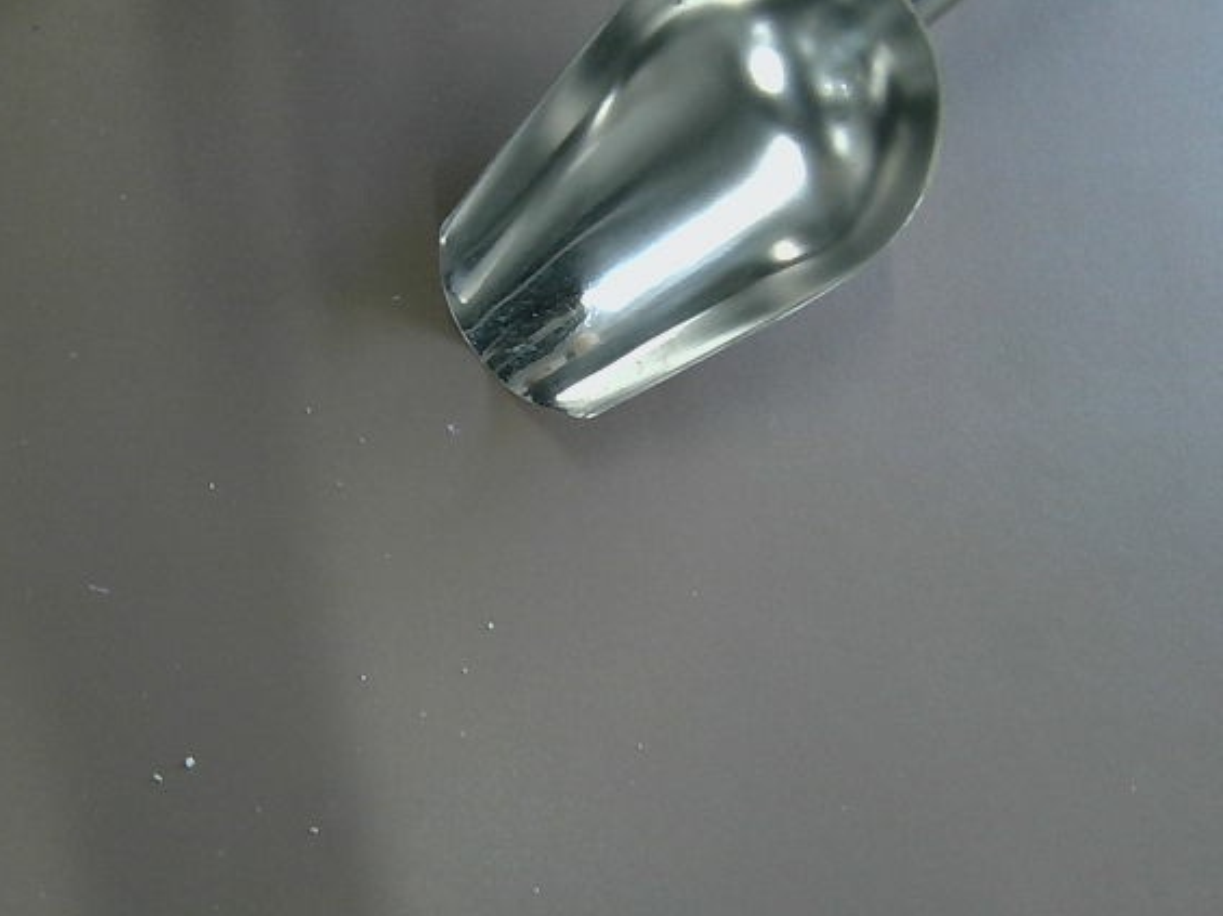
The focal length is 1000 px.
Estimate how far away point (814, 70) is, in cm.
27.5
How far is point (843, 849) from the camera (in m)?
0.324
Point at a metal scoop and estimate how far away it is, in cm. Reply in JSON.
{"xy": [706, 178], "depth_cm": 28.0}
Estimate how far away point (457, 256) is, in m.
0.290
